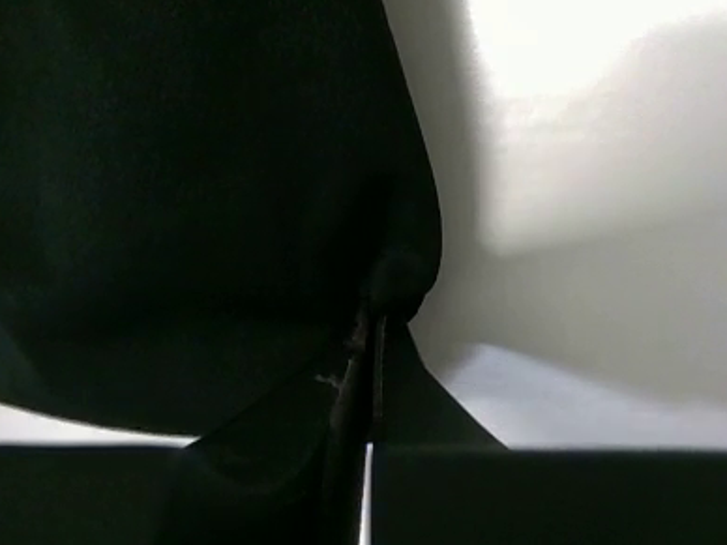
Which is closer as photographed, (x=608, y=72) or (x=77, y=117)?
(x=608, y=72)

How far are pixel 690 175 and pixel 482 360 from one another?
56mm

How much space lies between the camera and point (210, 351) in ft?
0.551

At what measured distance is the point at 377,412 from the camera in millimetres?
93

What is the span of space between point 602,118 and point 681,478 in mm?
93

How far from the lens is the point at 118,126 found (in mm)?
140

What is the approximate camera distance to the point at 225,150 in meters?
0.138

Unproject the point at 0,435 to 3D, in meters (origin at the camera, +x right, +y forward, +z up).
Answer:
(-0.122, 0.256, -0.054)

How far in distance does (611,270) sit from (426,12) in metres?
0.055

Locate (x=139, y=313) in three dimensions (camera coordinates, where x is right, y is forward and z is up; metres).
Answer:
(-0.050, 0.168, -0.009)

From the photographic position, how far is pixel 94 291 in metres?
0.165

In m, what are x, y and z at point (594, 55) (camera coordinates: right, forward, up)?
(0.036, 0.112, 0.034)

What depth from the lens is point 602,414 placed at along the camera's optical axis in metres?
0.140

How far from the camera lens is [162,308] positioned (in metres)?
0.164

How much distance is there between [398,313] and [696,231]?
0.181 feet

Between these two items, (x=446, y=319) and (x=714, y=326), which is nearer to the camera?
(x=714, y=326)

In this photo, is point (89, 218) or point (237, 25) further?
point (89, 218)

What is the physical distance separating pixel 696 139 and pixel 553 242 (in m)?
0.030

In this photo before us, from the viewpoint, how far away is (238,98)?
0.433 ft

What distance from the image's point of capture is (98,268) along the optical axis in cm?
16.0

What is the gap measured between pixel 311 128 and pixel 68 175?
5.6cm
